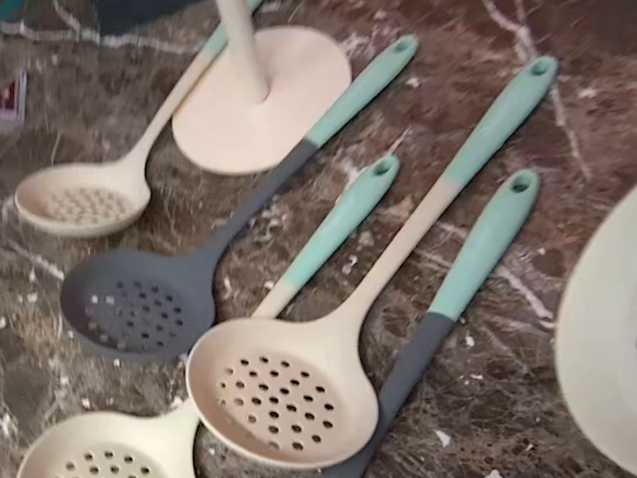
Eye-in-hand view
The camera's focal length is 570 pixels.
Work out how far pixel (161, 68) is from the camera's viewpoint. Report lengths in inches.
20.4
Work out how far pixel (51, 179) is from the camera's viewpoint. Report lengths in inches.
16.7
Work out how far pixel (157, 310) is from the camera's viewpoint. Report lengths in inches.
14.3
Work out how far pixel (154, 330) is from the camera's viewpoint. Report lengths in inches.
13.7
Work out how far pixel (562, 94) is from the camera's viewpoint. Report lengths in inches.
17.2
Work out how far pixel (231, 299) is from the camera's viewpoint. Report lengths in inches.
15.0
